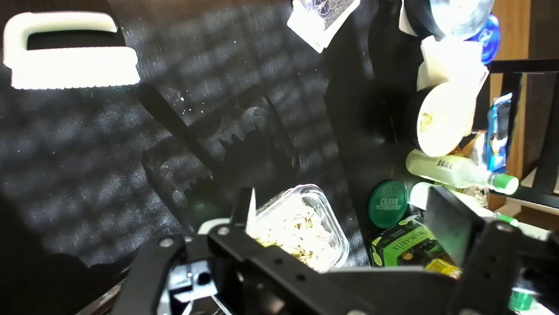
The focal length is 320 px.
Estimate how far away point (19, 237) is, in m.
0.33
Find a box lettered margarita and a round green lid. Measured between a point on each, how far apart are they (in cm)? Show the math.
Box lettered margarita: pixel (399, 244), depth ≈ 52.4 cm
Round green lid: pixel (388, 211), depth ≈ 55.7 cm
Difference in the image plane ≈ 4.9 cm
Depth difference = 55.7 - 52.4 = 3.3 cm
Total distance = √(difference in the image plane² + depth difference²) = √(4.9² + 3.3²) = 5.9 cm
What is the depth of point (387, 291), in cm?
8.8
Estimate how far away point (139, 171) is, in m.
0.37
